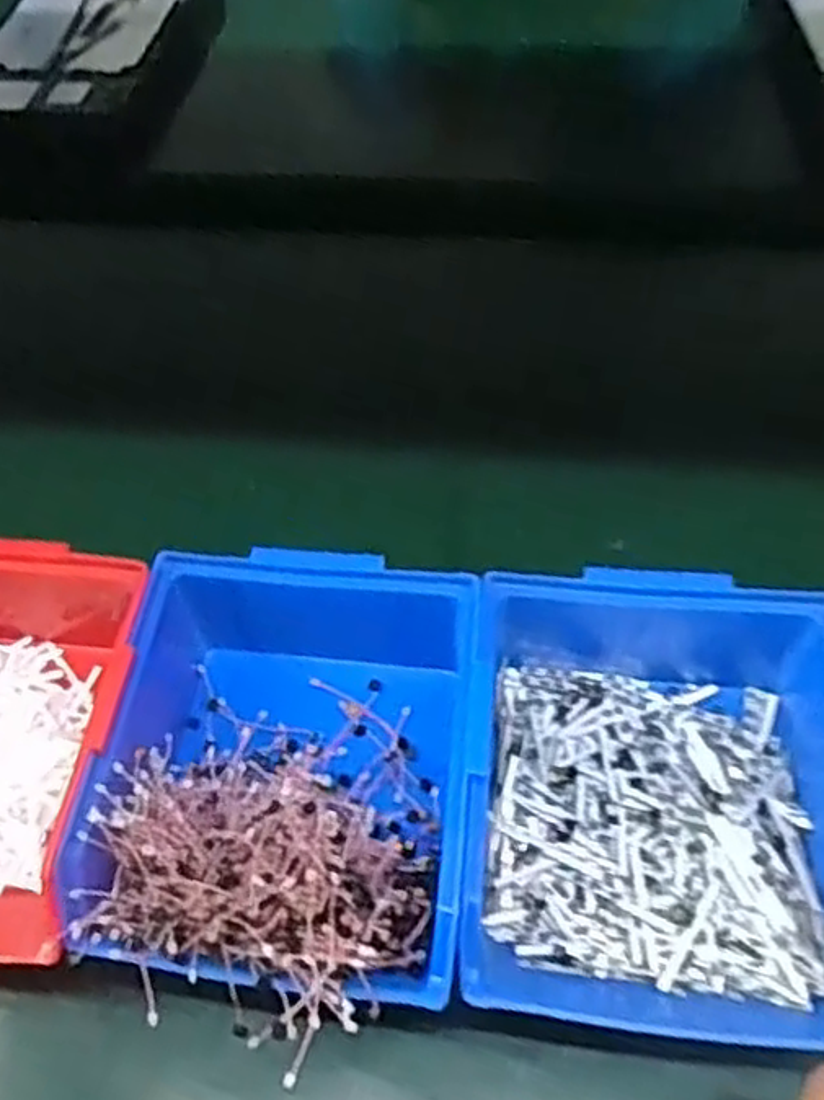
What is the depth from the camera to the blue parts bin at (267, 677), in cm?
34.7
